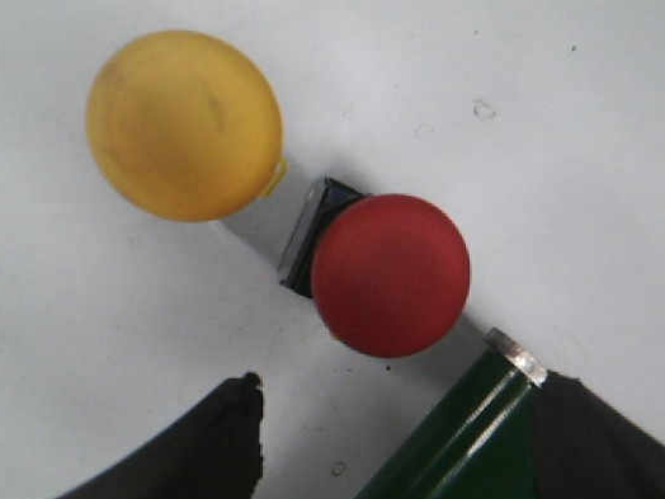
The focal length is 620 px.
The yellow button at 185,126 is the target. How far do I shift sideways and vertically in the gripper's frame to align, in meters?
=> left: 0.043 meters and up: 0.056 meters
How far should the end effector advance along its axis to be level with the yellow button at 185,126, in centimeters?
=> around 3.4 centimeters
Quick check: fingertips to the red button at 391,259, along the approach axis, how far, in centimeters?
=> around 3.9 centimeters
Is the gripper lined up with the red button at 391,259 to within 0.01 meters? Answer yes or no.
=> no
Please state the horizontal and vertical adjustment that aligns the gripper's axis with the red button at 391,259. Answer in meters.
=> left: 0.001 meters and up: 0.025 meters
